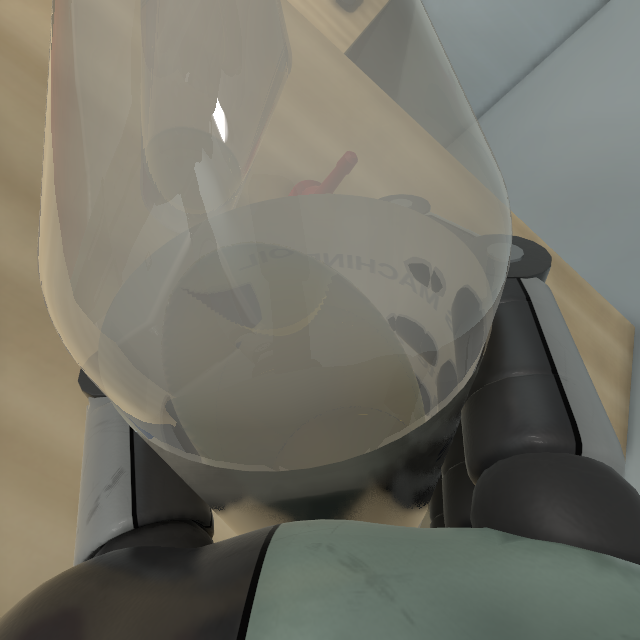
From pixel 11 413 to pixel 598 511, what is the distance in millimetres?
202

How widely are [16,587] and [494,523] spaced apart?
0.193 m

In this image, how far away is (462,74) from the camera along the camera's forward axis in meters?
1.314

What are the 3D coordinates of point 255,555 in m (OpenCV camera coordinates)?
(-0.006, 0.023, 0.036)

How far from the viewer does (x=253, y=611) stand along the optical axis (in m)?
0.029

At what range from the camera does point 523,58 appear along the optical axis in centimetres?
120.0

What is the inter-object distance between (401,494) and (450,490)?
0.012 meters

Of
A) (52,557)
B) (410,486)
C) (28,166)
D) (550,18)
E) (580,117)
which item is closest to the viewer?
(410,486)

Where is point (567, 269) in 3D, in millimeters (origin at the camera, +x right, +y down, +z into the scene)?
(254, -52, 370)

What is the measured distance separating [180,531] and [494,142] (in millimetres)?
1330

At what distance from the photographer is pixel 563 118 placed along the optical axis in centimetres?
83.3

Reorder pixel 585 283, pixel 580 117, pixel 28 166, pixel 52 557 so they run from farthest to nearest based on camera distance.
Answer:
pixel 580 117 > pixel 585 283 > pixel 28 166 > pixel 52 557

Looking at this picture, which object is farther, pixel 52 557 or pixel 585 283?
pixel 585 283

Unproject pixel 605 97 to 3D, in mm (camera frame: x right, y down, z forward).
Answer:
(583, -455, 736)

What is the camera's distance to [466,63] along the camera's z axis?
128.2 cm

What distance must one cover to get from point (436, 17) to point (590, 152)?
0.902 meters

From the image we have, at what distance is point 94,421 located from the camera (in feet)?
0.257

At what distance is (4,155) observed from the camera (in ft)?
0.586

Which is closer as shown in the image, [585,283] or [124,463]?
[124,463]

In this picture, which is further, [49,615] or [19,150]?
[19,150]

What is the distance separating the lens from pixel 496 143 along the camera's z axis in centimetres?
109.5

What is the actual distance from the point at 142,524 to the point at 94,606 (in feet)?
0.081

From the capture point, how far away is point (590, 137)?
697 mm
